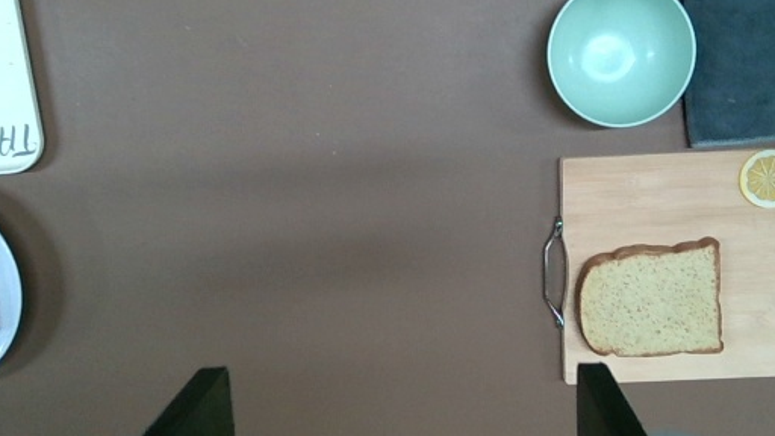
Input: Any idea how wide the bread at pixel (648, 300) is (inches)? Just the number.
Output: 5.6
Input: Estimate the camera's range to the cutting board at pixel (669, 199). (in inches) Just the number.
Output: 22.9
